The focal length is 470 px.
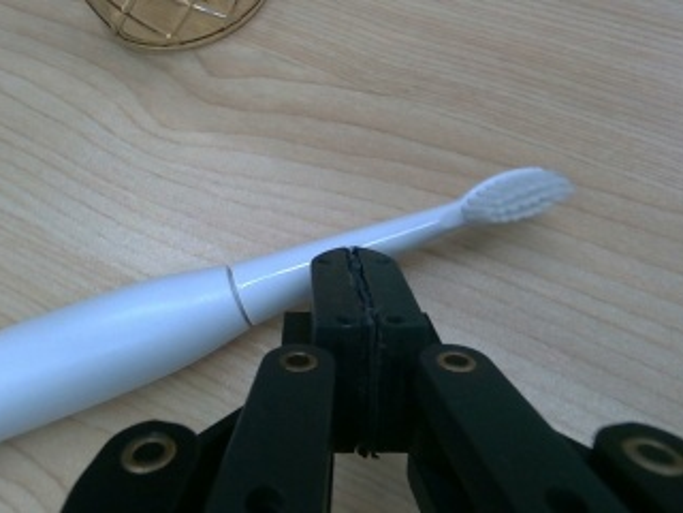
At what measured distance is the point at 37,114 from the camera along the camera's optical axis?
153 millimetres

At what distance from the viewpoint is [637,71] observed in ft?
0.475

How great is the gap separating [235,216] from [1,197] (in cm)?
7.9

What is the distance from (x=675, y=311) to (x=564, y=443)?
82mm

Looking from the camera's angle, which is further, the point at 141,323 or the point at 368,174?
the point at 368,174

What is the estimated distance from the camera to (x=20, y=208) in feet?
0.454

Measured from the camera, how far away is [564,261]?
0.123 metres

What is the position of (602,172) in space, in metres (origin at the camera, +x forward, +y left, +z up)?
(0.132, -0.072, 0.023)

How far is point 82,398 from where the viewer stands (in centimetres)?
10.8

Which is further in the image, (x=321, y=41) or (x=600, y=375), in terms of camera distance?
(x=321, y=41)

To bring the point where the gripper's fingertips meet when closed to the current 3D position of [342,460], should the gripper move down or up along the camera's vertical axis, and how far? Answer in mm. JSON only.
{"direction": "down", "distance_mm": 38}

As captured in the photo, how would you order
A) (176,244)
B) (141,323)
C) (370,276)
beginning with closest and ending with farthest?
(370,276), (141,323), (176,244)

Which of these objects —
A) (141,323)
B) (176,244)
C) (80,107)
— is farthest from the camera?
(80,107)

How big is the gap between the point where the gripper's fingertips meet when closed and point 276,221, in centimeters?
3.2

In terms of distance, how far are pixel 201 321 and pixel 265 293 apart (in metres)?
0.025

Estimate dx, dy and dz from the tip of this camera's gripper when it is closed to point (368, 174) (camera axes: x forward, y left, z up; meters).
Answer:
(0.023, -0.006, 0.030)

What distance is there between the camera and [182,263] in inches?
5.04

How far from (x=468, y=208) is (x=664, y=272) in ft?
0.189

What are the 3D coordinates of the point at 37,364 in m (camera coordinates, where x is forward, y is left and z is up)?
(0.105, 0.072, -0.026)

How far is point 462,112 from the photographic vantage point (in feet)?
0.468

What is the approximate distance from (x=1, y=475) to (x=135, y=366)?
0.044 meters

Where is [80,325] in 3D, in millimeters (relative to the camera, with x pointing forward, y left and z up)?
(108, 64, -17)

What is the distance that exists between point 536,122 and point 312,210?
0.232 feet

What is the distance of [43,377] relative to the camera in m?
0.105

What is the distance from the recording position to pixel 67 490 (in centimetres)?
10.6

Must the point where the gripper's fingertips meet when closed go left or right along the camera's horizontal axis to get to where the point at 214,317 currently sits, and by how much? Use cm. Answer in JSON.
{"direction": "left", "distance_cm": 3.2}

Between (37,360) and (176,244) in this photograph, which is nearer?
(37,360)
